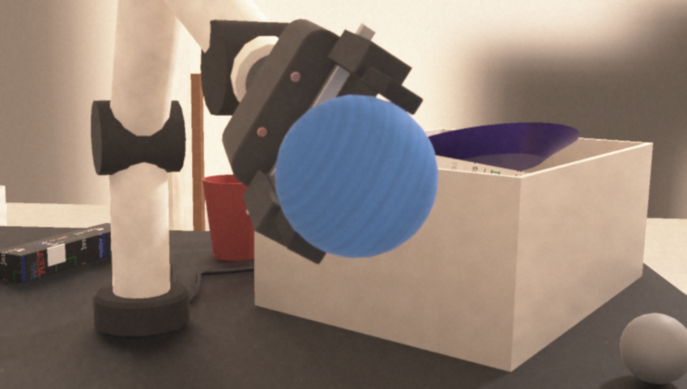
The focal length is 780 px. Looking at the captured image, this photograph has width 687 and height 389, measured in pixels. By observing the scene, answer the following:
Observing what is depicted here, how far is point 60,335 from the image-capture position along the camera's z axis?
746mm

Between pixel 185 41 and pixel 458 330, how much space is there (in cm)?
236.0

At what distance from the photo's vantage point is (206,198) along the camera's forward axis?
1.033 meters

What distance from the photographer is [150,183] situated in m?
0.737

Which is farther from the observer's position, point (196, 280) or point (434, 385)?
point (196, 280)

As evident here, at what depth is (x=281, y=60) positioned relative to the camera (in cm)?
42.6

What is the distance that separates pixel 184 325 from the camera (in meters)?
0.769

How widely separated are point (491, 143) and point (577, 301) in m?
0.195

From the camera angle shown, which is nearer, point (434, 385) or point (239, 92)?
point (239, 92)

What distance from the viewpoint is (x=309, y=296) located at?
80.0 cm

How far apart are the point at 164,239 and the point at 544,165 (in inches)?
21.10

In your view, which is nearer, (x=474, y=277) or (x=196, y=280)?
(x=474, y=277)

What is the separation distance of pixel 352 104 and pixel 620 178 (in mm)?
646

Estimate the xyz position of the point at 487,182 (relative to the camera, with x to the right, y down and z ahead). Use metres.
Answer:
(0.123, -0.010, 0.665)

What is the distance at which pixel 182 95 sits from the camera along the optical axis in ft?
9.269

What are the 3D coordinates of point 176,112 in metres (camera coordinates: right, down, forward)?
(-0.159, -0.078, 0.738)

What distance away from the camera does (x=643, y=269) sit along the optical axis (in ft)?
3.363
